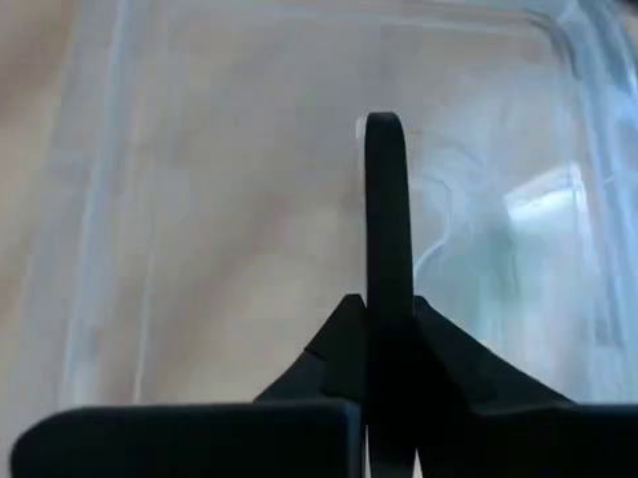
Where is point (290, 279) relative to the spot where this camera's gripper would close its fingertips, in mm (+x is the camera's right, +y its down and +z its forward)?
(-38, 12, 220)

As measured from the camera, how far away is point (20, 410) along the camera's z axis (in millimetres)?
259

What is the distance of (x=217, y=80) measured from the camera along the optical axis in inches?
12.64

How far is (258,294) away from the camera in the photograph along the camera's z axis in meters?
0.318

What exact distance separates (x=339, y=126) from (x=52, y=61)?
0.200 meters

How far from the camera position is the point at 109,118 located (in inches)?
11.46

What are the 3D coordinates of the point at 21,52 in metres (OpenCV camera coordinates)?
(-0.183, -0.115, 0.276)

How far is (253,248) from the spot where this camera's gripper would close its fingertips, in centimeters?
22.2

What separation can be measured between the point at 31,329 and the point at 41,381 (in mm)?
31

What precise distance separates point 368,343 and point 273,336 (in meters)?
0.249

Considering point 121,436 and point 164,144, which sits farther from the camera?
point 164,144

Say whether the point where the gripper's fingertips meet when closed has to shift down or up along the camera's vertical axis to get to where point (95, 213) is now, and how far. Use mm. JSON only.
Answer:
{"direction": "up", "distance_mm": 36}

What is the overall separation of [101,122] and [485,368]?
295 millimetres

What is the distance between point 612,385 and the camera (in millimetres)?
252

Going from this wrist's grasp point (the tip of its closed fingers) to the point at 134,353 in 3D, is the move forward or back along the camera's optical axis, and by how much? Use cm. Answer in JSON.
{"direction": "forward", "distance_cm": 17.6}

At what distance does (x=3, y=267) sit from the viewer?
0.262 metres

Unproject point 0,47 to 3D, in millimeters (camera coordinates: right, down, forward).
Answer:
(-193, -117, 272)

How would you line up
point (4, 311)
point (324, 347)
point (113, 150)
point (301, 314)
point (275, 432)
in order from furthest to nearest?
point (301, 314)
point (113, 150)
point (4, 311)
point (324, 347)
point (275, 432)

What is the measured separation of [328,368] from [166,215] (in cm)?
25.6

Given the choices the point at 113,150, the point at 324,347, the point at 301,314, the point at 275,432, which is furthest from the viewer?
the point at 301,314

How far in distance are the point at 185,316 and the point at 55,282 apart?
80 millimetres

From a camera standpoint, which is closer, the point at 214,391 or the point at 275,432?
the point at 275,432

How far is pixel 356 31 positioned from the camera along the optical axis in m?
0.365

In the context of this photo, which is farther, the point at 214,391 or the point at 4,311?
the point at 214,391

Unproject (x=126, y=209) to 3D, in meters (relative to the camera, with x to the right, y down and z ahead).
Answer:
(-0.126, -0.020, 0.290)

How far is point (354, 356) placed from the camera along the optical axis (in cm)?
7.3

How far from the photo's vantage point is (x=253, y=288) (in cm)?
31.7
